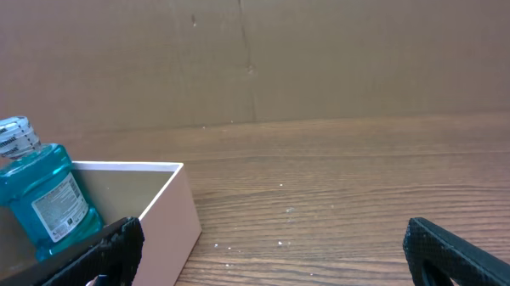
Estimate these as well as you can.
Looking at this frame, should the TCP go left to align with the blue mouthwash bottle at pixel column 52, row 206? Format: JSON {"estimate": true}
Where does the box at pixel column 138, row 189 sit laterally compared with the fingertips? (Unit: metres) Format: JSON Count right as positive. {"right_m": -0.161}
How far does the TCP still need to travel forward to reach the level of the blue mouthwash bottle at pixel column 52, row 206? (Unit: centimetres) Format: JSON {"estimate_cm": 15.9}
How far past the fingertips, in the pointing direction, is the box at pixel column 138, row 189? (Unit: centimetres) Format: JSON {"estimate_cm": 20.4}
